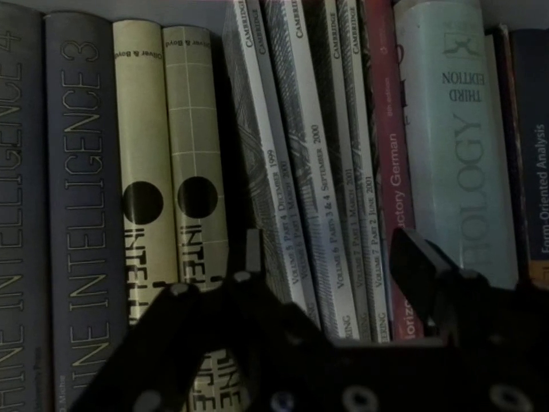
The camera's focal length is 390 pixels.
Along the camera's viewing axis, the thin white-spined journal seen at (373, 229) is 19 centimetres out.
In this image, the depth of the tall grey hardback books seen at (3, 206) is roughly 19 centimetres.
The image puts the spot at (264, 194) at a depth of 20 centimetres.
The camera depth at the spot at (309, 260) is 19 centimetres.
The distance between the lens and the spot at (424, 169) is 19 centimetres.
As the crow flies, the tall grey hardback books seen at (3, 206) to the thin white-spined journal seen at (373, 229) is 18 centimetres.
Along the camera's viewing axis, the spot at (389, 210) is 19 centimetres out.
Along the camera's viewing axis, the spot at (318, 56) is 20 centimetres out.
